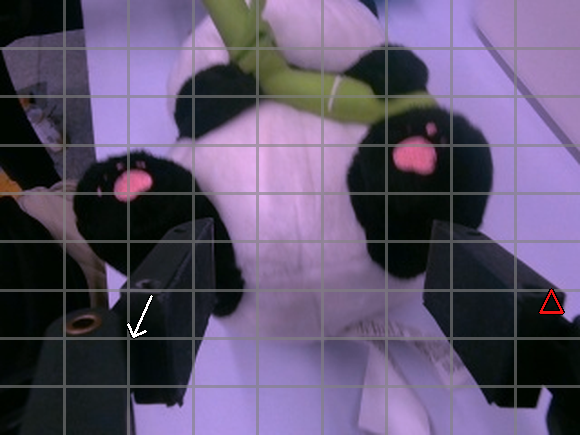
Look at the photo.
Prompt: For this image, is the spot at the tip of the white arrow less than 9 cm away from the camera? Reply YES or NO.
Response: YES

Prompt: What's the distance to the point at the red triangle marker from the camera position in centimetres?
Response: 6.8 cm

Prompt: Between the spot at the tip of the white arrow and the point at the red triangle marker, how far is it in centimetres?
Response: 7.3 cm

